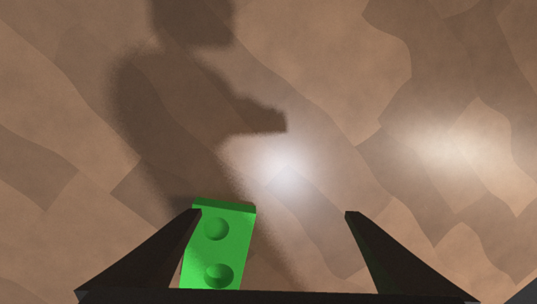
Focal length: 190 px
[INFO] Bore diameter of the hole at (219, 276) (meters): 0.032
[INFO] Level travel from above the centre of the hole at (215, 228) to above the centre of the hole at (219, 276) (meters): 0.057
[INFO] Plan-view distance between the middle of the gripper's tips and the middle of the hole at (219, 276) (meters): 0.130
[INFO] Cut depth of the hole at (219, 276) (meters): 0.012
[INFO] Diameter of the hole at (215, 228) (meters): 0.027
